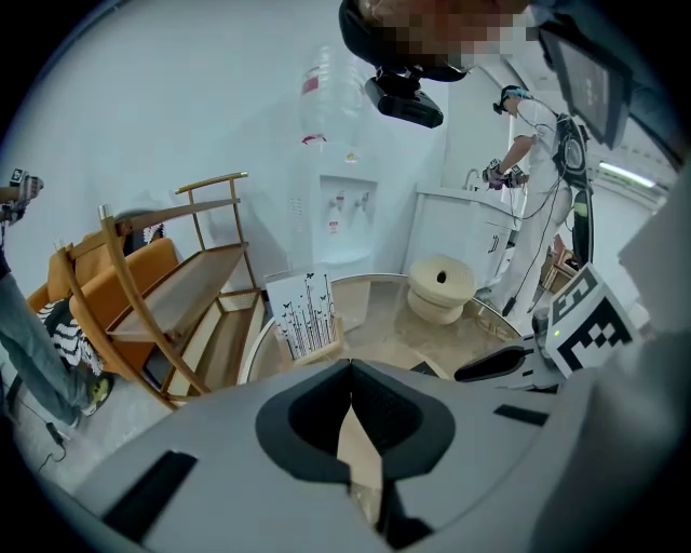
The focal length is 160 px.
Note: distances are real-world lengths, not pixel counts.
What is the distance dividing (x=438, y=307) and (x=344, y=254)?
0.42 m

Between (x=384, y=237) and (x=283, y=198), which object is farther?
(x=384, y=237)

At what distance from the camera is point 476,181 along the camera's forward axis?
3.529ft

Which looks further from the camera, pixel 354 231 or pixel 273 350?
pixel 354 231

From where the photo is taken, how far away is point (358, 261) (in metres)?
0.66

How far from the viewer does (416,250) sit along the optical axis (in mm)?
1143

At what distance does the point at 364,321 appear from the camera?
0.44 metres

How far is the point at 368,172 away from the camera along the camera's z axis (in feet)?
1.71

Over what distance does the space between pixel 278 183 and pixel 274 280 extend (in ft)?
2.69

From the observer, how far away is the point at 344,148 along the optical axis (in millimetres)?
441

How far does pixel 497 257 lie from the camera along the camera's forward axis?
96.7 cm

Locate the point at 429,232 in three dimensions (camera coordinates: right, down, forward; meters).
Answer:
(0.549, -0.300, 1.009)

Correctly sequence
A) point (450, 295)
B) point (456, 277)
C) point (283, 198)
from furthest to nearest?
1. point (283, 198)
2. point (456, 277)
3. point (450, 295)

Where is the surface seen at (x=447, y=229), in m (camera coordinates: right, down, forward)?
(0.604, -0.289, 0.873)

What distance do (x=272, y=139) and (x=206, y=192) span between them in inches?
17.60

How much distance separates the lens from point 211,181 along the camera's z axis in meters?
0.58

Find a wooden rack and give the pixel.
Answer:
[162, 293]

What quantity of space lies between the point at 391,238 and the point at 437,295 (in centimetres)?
93.0
